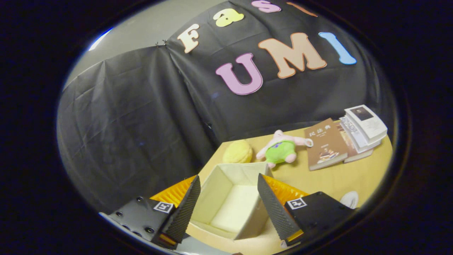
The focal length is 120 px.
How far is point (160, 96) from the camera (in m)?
0.77
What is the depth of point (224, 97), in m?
0.91
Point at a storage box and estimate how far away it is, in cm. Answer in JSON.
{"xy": [231, 202], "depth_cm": 37.9}
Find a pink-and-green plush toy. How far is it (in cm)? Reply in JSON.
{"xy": [283, 148], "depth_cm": 42.9}
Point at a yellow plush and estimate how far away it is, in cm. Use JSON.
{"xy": [238, 151], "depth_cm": 56.7}
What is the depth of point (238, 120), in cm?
96.3
